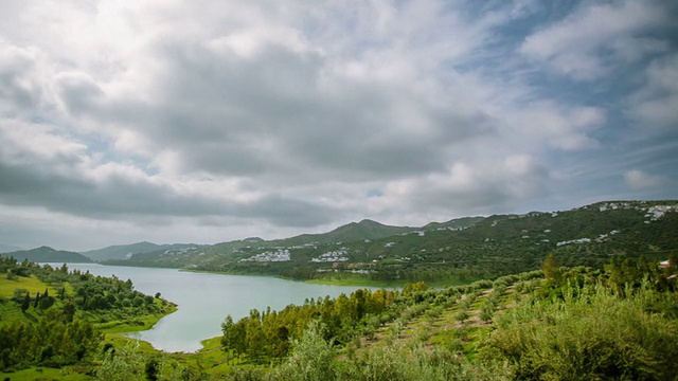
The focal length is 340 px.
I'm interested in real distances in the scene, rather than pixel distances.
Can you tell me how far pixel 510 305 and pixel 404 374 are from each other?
1444 inches

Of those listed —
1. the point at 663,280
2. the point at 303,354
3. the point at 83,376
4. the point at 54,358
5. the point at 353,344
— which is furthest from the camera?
the point at 54,358

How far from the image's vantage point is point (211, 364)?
211 ft

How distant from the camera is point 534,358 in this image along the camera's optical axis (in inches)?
598

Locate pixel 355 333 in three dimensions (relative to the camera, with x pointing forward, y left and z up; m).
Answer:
(58.41, -2.80, -24.49)

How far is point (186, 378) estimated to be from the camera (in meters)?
32.1

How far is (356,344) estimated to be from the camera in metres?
46.2

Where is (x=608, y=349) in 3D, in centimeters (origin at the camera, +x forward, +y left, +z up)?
(1363, -1073, -635)

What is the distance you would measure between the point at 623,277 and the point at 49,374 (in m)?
83.3

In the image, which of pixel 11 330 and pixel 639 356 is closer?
pixel 639 356

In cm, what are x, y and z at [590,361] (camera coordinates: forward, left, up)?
(1389, -1021, -694)

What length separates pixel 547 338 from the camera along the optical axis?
15203 millimetres

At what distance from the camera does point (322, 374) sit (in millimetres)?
12047

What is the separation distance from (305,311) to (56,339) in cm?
4980

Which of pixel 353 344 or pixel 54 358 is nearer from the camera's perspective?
pixel 353 344

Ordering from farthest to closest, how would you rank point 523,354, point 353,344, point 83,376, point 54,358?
point 54,358
point 83,376
point 353,344
point 523,354

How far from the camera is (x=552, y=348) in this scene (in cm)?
1484

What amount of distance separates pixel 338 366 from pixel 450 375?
14.9ft

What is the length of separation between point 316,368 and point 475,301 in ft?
169

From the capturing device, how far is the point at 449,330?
39688 millimetres

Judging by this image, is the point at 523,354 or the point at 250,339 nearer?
the point at 523,354

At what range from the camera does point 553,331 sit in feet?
50.6

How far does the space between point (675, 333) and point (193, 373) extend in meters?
41.2
